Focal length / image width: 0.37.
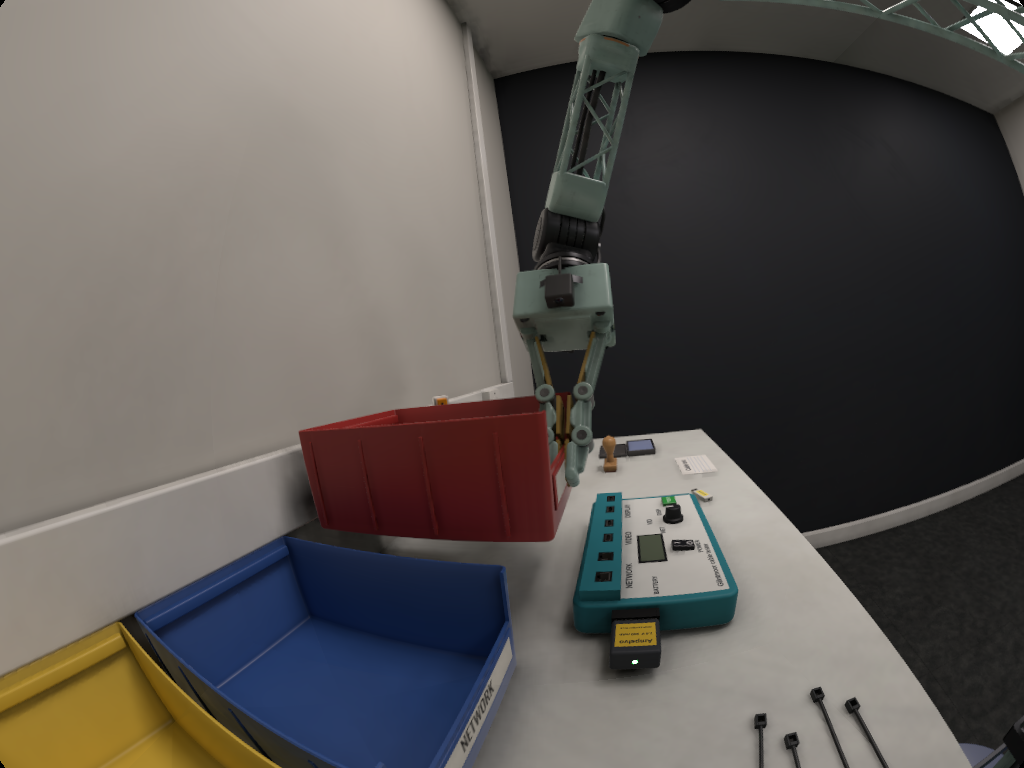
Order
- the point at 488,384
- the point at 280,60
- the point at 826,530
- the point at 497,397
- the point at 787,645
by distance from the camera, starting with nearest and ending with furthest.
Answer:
the point at 787,645 < the point at 280,60 < the point at 497,397 < the point at 488,384 < the point at 826,530

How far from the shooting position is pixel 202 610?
22.3cm

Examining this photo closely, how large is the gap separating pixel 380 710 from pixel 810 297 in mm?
1918

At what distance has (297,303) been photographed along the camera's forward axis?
0.43 m

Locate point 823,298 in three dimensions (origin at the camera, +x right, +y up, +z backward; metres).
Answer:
(1.400, 0.384, -1.294)

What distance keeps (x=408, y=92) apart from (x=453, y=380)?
73.6cm

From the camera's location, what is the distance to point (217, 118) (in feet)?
0.90

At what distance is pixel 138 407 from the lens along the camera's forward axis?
220 mm

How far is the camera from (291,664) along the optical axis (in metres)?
0.26

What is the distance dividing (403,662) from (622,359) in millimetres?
1461

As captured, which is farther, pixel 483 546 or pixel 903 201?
pixel 903 201

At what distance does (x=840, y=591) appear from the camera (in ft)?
0.82

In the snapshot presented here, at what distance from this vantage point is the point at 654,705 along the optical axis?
8.03 inches

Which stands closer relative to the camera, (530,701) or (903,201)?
(530,701)

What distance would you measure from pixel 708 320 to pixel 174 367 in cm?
168.0

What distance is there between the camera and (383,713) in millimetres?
215

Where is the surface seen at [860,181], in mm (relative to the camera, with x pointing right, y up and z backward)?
(1732, 1006, -1146)

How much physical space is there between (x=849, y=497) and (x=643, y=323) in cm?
139.0

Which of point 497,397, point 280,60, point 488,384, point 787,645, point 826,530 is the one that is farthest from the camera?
point 826,530

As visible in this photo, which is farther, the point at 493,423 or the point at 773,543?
the point at 773,543

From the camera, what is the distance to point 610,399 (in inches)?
63.22

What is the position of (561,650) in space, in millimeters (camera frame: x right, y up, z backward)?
(46, -246, -293)

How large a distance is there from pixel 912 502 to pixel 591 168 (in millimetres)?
2445
